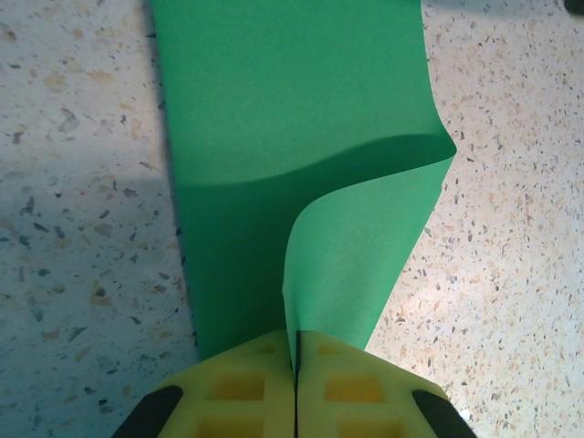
To aim at the green sheet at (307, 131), where should the TCP go, across and up or down? (in meters) right 0.002 metres, up 0.048 metres
What's the depth of the green sheet in this frame? (in meters) 0.104 metres
